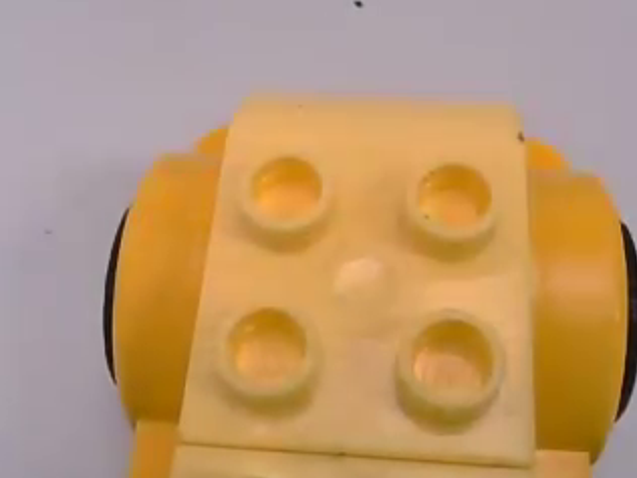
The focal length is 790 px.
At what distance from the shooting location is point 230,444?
67 mm

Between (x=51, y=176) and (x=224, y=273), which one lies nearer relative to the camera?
(x=224, y=273)

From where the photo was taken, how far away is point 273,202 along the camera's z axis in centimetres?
7.9

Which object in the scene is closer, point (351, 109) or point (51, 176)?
point (351, 109)

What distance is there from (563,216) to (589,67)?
0.191ft

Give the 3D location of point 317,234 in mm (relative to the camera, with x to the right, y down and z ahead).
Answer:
(0, 0, 75)

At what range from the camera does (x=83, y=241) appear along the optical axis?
0.401 ft

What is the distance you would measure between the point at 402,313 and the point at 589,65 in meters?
0.079

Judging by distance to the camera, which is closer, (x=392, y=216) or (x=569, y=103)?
(x=392, y=216)

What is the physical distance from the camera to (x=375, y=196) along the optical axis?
7.7cm

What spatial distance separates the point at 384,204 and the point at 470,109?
0.016m

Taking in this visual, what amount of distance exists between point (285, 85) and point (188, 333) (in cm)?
6.2

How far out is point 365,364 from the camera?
71 millimetres

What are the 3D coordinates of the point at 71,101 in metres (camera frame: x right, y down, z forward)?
(-0.042, -0.023, 0.134)

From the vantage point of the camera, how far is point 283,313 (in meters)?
0.071

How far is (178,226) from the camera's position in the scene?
86 millimetres

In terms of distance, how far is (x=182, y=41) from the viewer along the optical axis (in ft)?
0.453

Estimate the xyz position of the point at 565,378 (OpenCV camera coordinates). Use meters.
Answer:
(0.025, 0.014, 0.080)

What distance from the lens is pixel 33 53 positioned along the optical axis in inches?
5.46
